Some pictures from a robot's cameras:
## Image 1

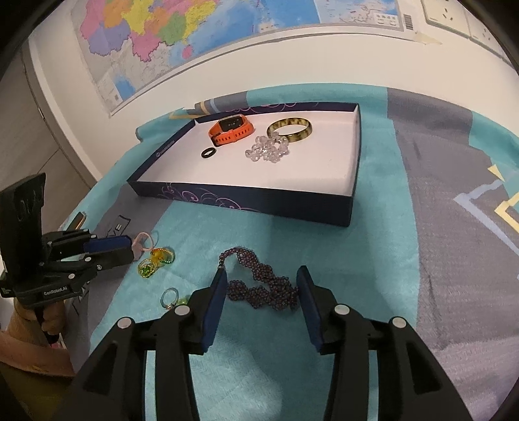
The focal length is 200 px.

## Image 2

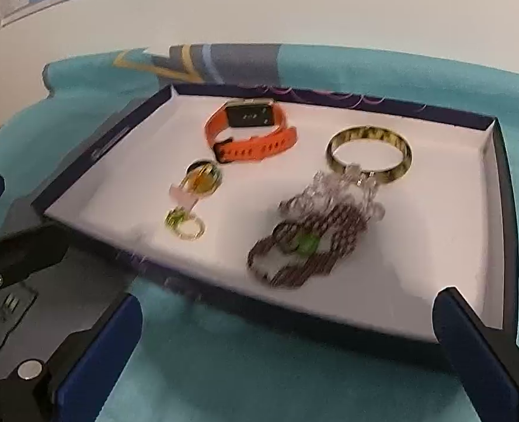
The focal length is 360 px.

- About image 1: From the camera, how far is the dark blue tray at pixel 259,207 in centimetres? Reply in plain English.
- The depth is 16.5 cm.
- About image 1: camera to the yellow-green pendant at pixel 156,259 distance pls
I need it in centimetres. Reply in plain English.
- It's about 16.2 cm away.
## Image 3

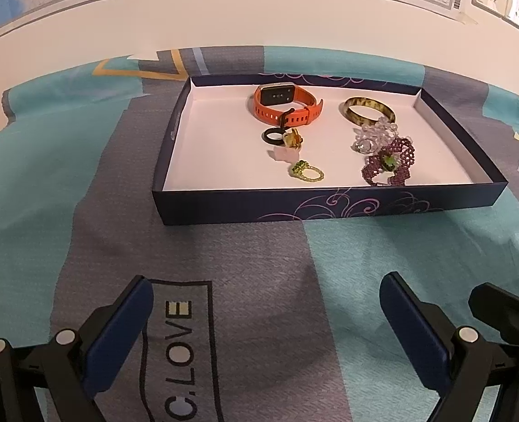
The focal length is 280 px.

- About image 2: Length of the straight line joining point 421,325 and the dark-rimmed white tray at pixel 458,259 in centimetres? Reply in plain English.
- Best guess: 4.9 cm.
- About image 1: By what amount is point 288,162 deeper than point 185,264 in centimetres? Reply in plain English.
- Roughly 4.7 cm farther from the camera.
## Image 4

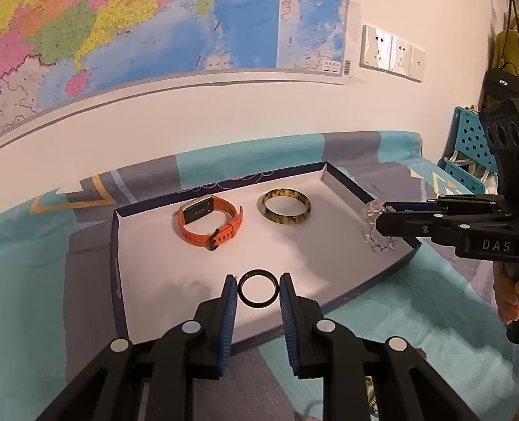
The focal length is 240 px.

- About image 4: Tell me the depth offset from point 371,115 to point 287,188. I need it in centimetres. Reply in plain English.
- Depth difference is -11.4 cm.
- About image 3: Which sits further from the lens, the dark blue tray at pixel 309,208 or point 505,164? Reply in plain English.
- Point 505,164 is further.
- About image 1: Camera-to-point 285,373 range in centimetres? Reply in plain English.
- I'd say 8.9 cm.
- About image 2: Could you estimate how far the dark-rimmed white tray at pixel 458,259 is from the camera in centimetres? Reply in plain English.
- Around 17.6 cm.
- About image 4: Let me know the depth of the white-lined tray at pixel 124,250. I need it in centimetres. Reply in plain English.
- It's about 22.8 cm away.
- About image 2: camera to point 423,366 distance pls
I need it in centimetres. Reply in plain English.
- It's 13.5 cm away.
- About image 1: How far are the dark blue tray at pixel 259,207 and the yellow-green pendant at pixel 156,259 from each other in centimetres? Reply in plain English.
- Somewhere around 10.5 cm.
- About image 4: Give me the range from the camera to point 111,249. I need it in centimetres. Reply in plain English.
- It's 19.4 cm away.
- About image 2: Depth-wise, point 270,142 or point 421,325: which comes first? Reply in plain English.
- Point 421,325 is nearer the lens.
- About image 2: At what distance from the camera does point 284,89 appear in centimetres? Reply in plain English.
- Somewhere near 28.6 cm.
